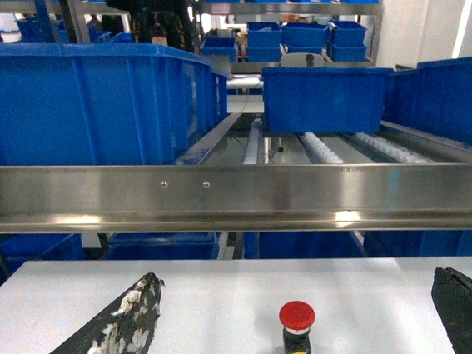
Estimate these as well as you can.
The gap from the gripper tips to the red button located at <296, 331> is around 0.272 m.
